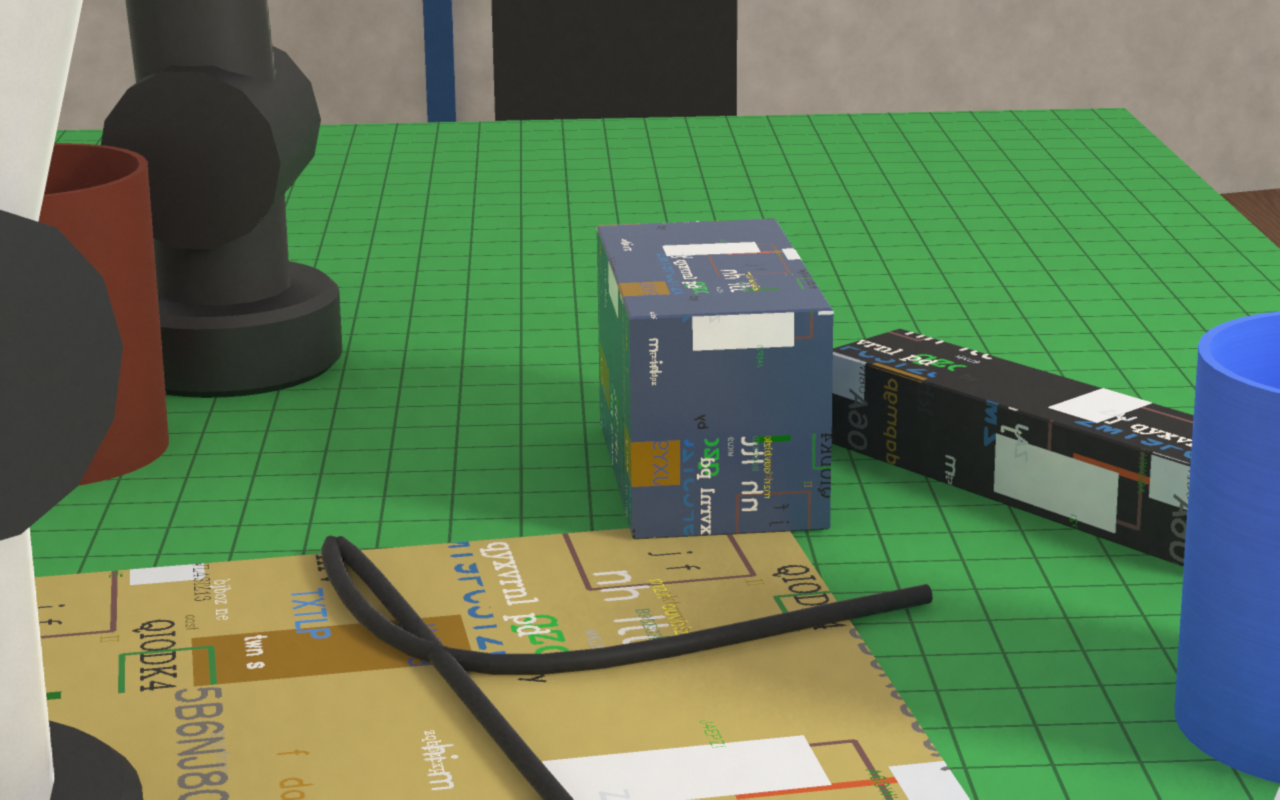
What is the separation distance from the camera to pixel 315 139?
3.477 feet

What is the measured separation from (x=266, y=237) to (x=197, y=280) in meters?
0.03

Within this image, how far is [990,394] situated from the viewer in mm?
894

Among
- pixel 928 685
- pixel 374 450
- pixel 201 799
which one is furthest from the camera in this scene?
pixel 374 450

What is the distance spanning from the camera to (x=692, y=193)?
1.33 metres

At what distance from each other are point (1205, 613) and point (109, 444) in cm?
42.8

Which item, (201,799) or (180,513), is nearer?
(201,799)

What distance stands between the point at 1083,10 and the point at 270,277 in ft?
9.55

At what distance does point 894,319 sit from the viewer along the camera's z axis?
3.643ft

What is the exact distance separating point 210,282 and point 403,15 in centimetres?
248.4

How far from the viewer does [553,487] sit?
91.5cm

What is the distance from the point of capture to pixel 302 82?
1048 mm

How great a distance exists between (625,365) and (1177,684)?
232 mm

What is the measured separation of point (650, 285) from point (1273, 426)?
10.73 inches

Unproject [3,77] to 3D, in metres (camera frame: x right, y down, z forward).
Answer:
(-0.142, -0.072, 0.548)

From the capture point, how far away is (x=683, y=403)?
84.7cm

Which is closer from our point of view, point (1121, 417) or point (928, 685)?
point (928, 685)

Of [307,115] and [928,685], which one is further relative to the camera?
[307,115]

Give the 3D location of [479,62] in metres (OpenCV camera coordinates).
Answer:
(-0.229, -0.482, 3.503)

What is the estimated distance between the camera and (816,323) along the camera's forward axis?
843 millimetres

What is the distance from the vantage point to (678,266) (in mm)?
894

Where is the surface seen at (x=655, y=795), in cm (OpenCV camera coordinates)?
(0.4, 11.0, 68.4)

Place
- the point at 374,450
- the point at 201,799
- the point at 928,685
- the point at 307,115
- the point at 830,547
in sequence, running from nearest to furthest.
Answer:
the point at 201,799 → the point at 928,685 → the point at 830,547 → the point at 374,450 → the point at 307,115
